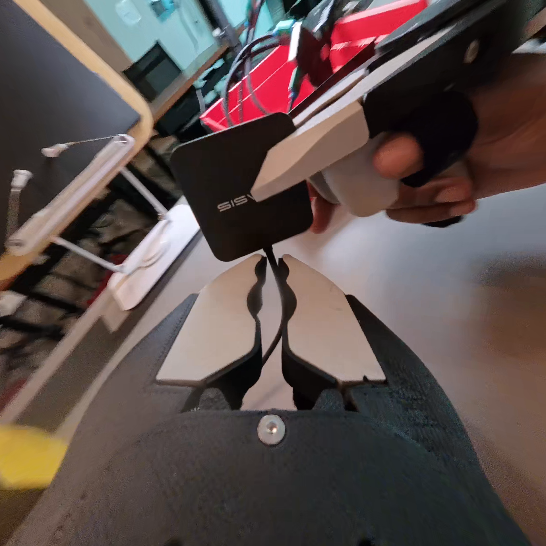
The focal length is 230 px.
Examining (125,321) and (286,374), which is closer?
(286,374)

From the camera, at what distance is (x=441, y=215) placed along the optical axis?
0.142 meters

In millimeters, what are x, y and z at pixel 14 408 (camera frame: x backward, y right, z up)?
(-403, -455, -239)

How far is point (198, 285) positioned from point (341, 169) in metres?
0.276

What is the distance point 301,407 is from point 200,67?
6.443 feet

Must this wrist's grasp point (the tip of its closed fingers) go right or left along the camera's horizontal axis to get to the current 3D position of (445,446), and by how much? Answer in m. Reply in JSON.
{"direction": "right", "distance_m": 0.039}

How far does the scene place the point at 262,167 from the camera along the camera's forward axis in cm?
10.8

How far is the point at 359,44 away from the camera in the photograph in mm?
297

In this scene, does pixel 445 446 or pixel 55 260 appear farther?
pixel 55 260

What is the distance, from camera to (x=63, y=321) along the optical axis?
234.4 cm

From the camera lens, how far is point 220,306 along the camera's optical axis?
89 millimetres

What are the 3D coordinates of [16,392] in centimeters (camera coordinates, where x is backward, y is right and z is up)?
(-141.3, -158.5, -73.6)

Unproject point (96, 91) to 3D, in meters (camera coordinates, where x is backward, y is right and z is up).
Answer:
(-0.325, -0.250, 0.257)

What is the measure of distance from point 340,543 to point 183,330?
6.3 centimetres

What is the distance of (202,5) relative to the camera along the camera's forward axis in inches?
151.54

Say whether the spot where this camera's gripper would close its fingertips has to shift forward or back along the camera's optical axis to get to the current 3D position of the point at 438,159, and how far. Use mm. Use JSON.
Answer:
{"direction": "back", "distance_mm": 51}

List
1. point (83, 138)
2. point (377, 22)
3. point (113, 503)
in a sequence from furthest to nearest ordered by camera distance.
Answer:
1. point (83, 138)
2. point (377, 22)
3. point (113, 503)

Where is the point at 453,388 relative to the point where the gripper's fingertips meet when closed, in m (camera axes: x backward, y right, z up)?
(0.000, 0.114, -0.082)

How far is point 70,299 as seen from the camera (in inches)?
101.25

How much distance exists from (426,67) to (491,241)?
0.523 feet

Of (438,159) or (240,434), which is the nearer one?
(240,434)

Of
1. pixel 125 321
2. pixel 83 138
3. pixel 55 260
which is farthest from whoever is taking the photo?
pixel 55 260

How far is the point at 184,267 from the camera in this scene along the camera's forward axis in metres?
0.377

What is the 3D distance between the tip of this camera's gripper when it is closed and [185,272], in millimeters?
264

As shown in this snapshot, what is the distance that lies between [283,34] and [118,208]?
3970mm

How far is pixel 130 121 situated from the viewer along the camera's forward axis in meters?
0.343

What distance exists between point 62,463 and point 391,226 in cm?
25.5
